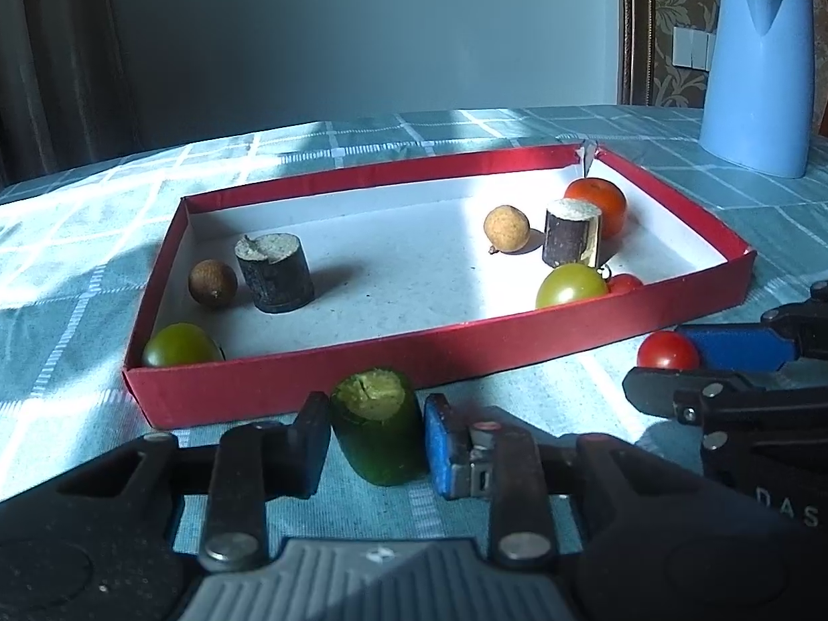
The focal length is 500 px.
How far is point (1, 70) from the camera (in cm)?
70.0
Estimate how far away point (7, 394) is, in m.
0.203
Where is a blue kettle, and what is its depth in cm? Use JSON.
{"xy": [760, 88], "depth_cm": 39.6}
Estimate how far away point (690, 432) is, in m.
0.166
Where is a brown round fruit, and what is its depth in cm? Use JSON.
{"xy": [212, 282], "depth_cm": 24.9}
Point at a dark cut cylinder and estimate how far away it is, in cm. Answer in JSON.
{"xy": [272, 260], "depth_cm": 24.0}
